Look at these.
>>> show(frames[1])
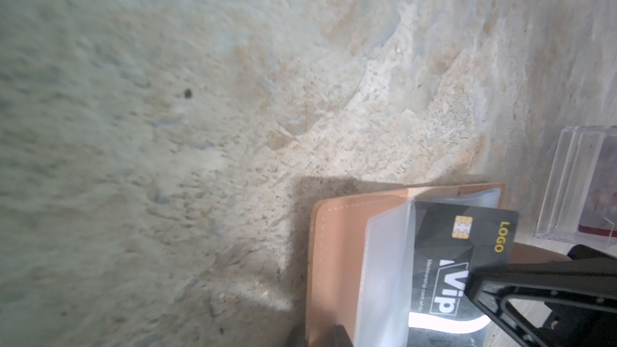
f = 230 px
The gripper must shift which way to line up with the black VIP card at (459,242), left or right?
That's right.

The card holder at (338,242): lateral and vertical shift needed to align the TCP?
Go 0.9 cm right and 3.1 cm up.

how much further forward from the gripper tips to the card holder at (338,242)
1.7 cm from the fingertips.

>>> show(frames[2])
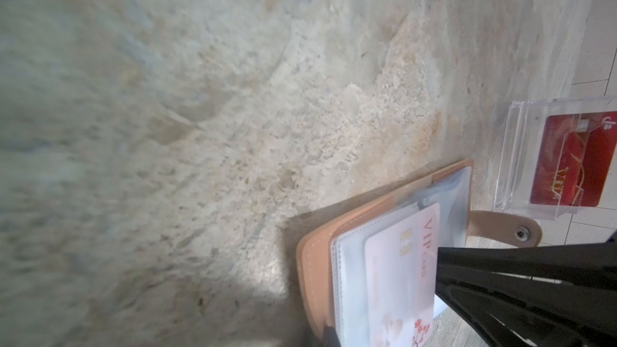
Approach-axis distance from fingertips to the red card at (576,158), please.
15.4 cm in the pointing direction.

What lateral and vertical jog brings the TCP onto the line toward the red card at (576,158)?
25.4 cm right and 2.5 cm up to line up with the red card at (576,158).

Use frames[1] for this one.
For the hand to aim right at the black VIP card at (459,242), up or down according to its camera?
Nudge it up.

